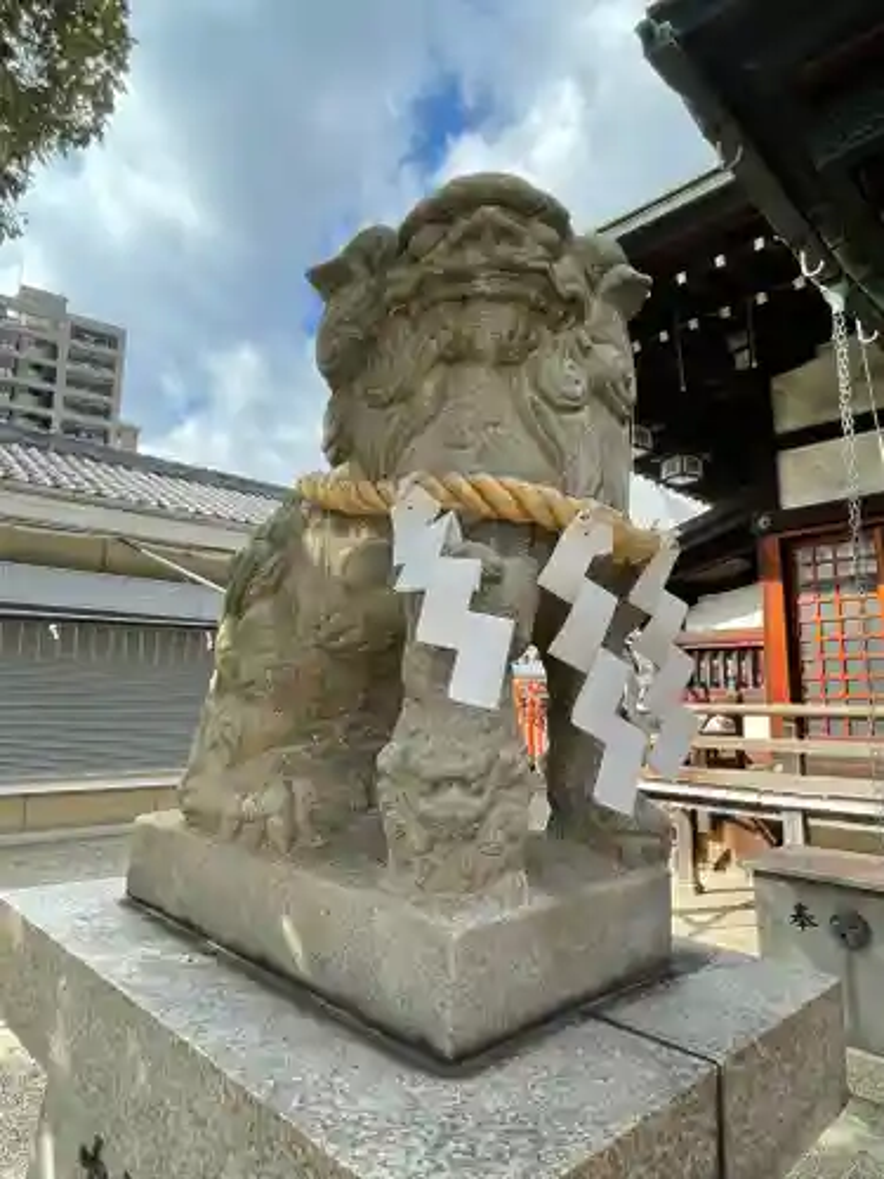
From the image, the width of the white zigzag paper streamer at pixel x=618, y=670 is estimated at 13.2 centimeters.
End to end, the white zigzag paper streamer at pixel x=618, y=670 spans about 34.4 centimeters.
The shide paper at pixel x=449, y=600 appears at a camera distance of 97.0 centimeters.
